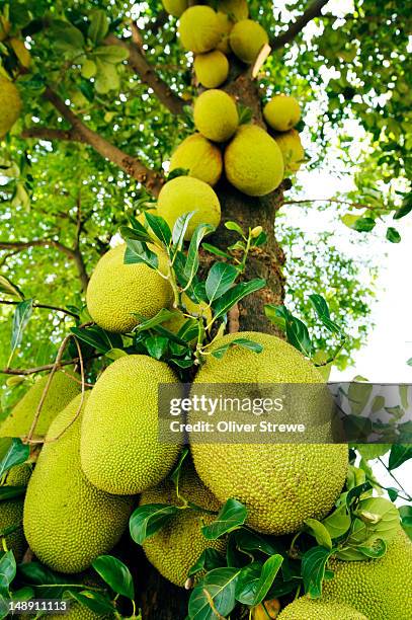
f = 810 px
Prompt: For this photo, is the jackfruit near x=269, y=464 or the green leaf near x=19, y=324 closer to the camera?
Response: the jackfruit

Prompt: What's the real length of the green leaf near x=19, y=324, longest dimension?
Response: 13.5 cm

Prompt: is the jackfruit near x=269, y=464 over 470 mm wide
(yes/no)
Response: no

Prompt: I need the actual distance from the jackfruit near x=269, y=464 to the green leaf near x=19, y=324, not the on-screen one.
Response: 59.0 cm

